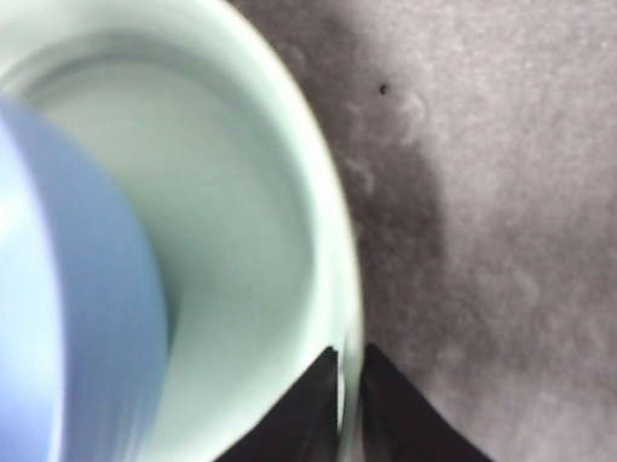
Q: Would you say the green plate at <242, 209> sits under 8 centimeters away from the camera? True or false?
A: False.
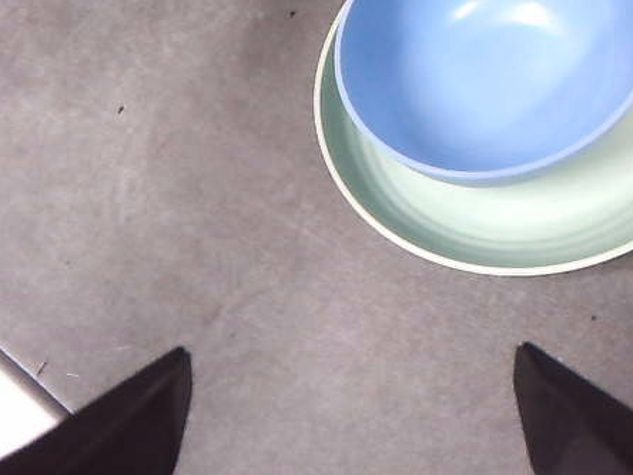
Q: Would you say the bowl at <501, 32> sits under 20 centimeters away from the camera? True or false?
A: False.
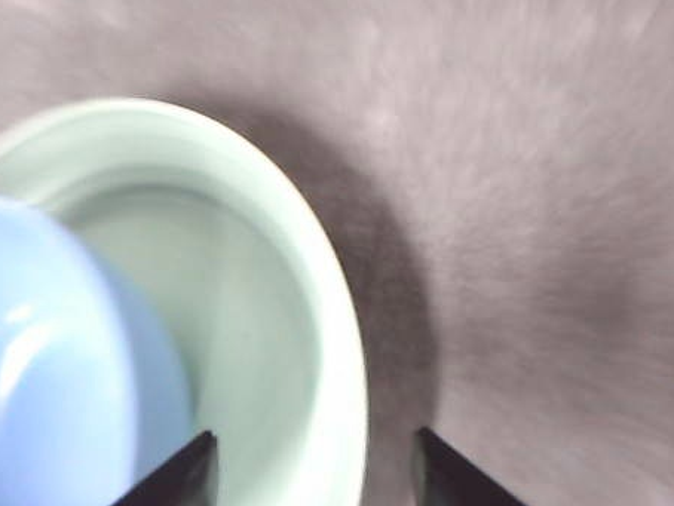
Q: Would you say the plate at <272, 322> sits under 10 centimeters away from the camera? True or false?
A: False.
